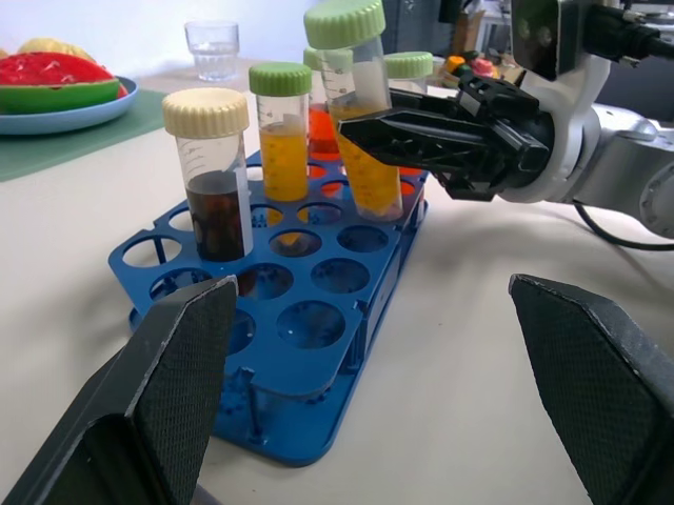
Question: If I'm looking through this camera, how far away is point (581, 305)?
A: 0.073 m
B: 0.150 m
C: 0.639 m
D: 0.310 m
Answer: A

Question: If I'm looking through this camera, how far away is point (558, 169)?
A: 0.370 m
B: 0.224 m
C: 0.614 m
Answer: B

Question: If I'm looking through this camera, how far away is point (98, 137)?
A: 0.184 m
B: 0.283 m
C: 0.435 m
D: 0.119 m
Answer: C

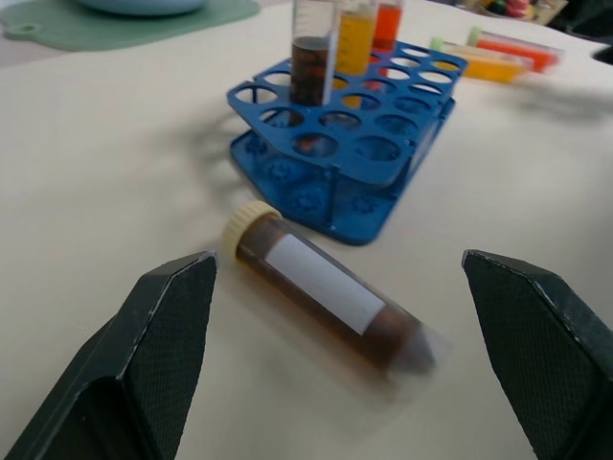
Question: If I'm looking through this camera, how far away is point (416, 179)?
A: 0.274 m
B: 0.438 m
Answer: A

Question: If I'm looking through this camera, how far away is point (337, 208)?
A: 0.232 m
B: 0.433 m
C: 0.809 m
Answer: A

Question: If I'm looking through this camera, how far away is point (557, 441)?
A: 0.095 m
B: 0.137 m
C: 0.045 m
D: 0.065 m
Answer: D

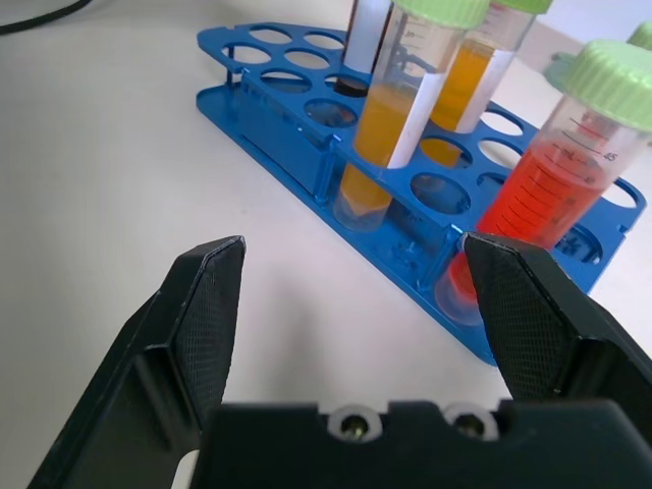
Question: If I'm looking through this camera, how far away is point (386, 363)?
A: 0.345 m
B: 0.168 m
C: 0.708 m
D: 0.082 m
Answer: B

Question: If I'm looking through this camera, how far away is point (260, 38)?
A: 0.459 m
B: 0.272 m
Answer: B

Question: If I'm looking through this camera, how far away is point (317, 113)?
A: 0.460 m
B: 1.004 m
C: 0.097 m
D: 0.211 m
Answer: D

